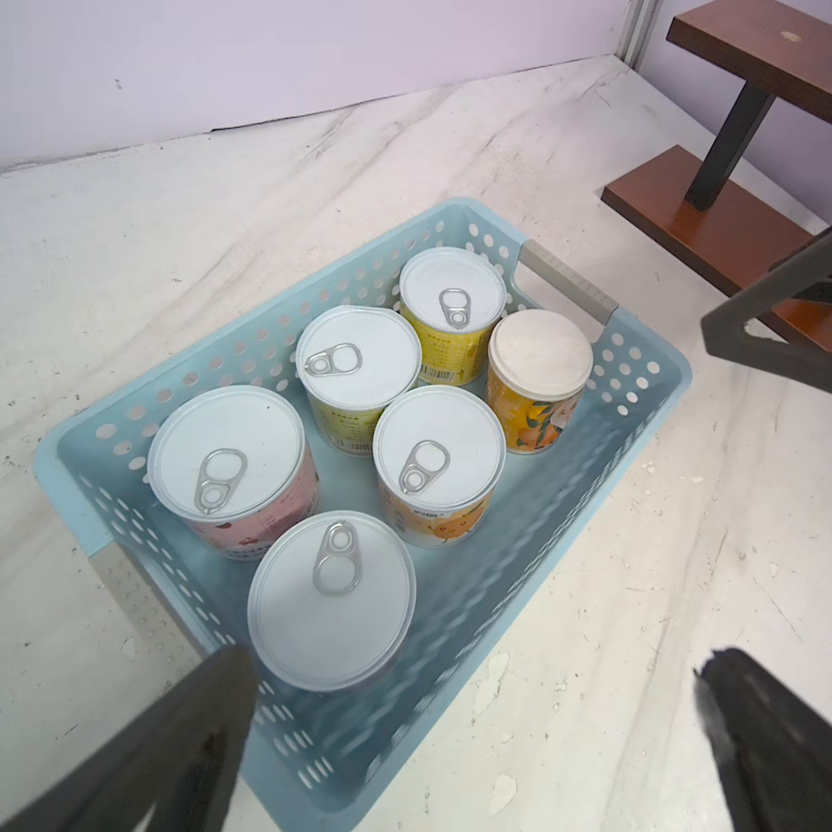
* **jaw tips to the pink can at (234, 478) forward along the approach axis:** 0.136m.
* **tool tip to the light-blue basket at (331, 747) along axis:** 0.077m.
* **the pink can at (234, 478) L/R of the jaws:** Left.
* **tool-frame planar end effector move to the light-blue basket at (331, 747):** Left: 0.078m, then down: 0.162m.
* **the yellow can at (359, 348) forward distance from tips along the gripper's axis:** 0.214m.
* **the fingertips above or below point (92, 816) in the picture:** Above.
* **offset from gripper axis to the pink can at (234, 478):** Left: 0.127m, then down: 0.049m.
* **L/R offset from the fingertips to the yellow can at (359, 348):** Left: 0.078m.
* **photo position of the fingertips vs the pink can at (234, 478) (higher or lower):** Lower.
